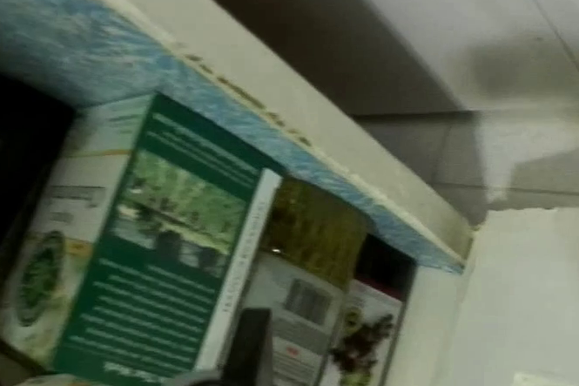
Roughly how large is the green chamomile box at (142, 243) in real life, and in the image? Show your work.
Actual span ≈ 11.2 cm
Endpoints: (90, 381), (192, 111)
Span in pixels = √((192 − 90)² + (381 − 111)²) = 289 px
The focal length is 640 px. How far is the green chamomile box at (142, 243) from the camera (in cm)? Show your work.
Depth = focal length × actual span ÷ span in pixels = 640 × 11.2 ÷ 289 = 24.8 cm
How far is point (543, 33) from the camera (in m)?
0.29
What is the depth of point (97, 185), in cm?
25.4
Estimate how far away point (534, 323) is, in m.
0.29
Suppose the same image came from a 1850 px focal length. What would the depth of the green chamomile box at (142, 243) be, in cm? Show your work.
Depth = focal length × actual span ÷ span in pixels = 1850 × 11.2 ÷ 289 = 71.7 cm
